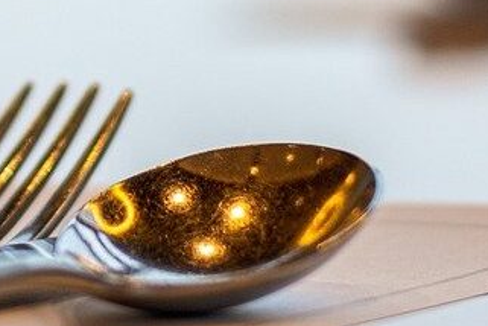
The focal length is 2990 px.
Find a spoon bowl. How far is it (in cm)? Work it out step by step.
Position in the image: (221, 226)
Endpoints: (60, 253), (376, 186)
Apparent size = sqrt((376 - 60)^2 + (253 - 186)^2) = 323 px
Real size ≈ 5.4 cm
Distance from the camera = focal length * real size / apparent size = 2990 * 5.4 / 323 = 50.0 cm
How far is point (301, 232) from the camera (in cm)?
49.5
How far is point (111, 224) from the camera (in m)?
0.50
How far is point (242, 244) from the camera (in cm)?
49.1
